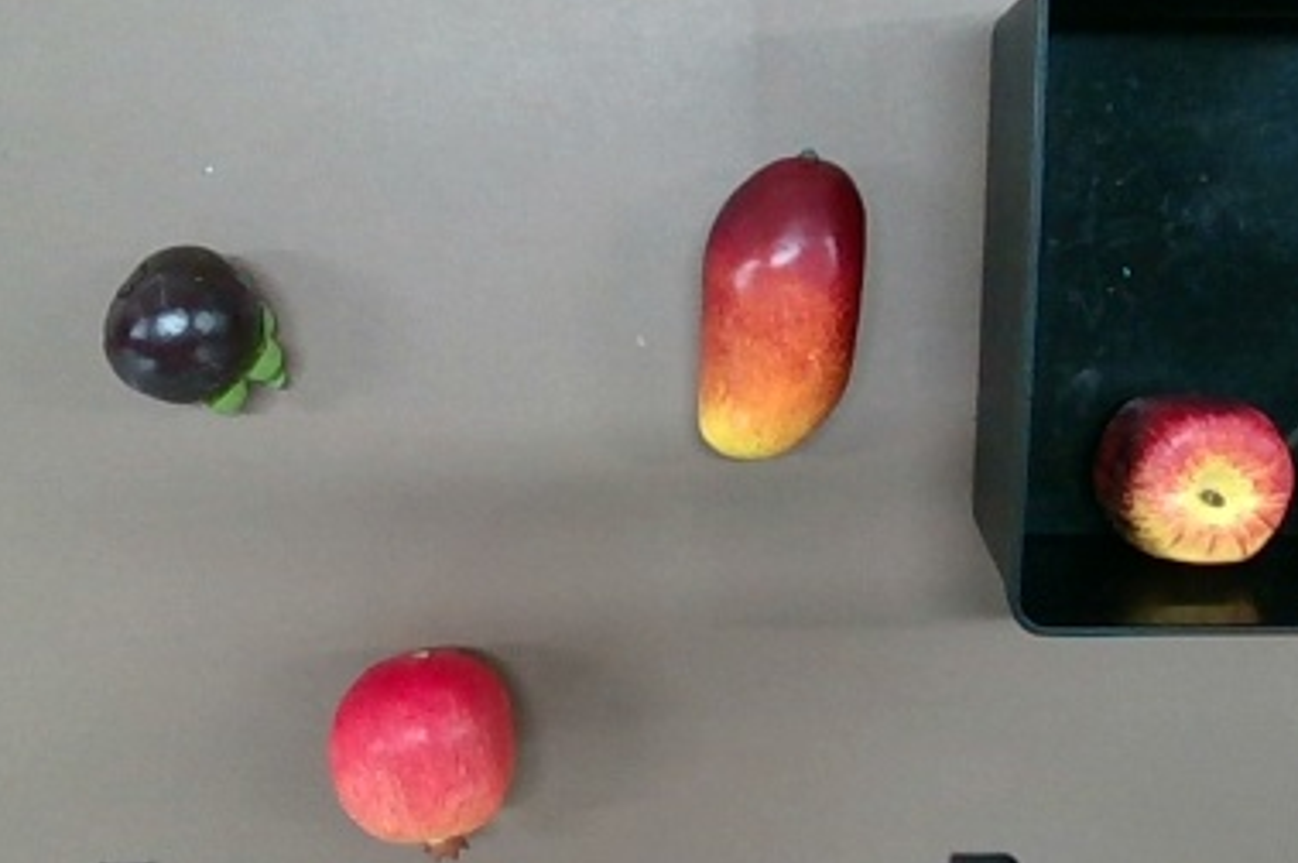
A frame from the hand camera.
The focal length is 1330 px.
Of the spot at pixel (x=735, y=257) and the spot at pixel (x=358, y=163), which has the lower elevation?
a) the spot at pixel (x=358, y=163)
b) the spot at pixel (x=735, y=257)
a) the spot at pixel (x=358, y=163)
